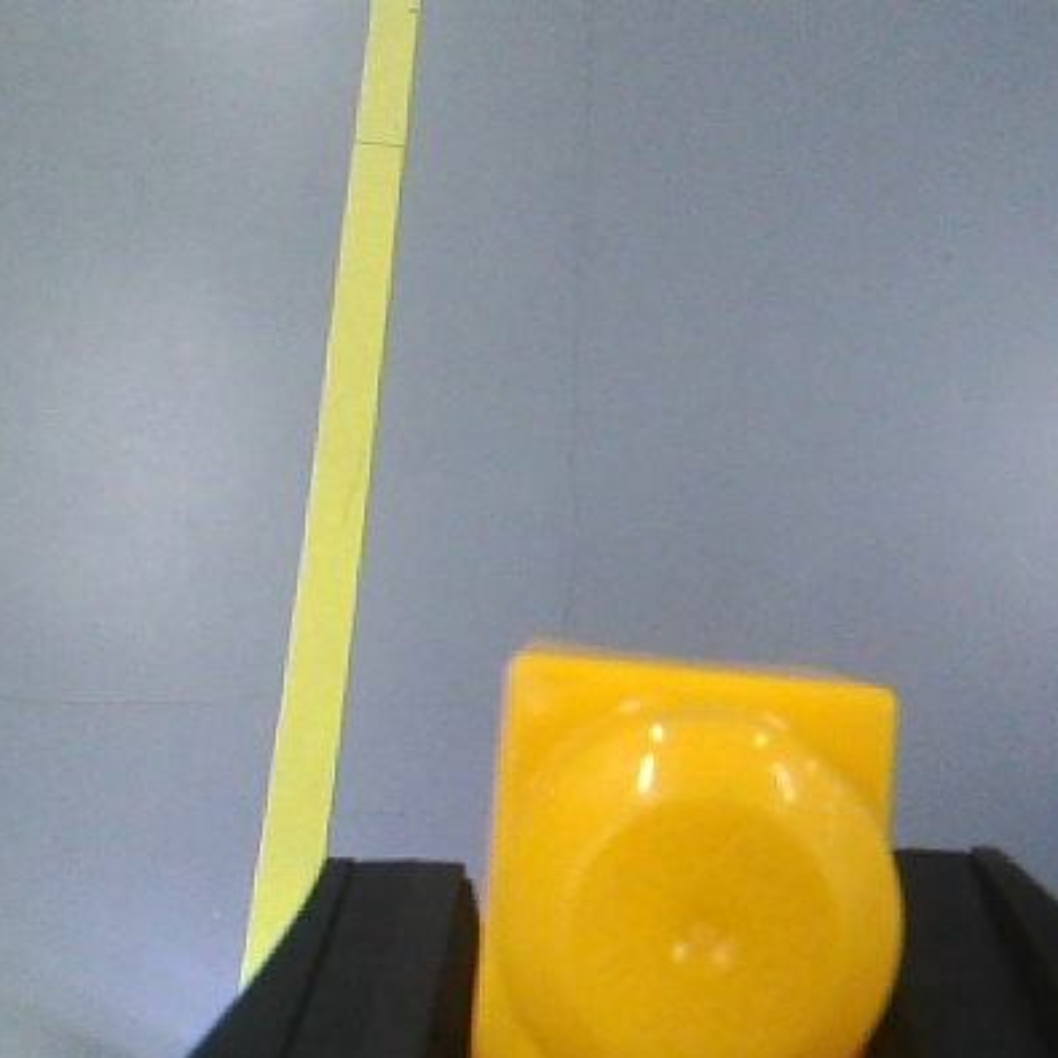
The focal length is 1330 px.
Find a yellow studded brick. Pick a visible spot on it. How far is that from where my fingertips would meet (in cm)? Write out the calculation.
Where the fingertips would meet: pixel (662, 930), depth: about 12.0 cm
Yellow studded brick: pixel (695, 914), depth: about 9.9 cm
Ahead = object depth - fingertip depth = 9.9 - 12.0 = -2.1 cm
Right of the fingertips: about 0.2 cm
Down from the fingertips: about -0.6 cm
Total distance = sqrt(ahead^2 + right^2 + down^2) = sqrt((-2.1)^2 + 0.2^2 + (-0.6)^2) = 2.2 cm
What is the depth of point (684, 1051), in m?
0.101
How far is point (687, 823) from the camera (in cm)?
10.2
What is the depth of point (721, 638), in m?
1.249
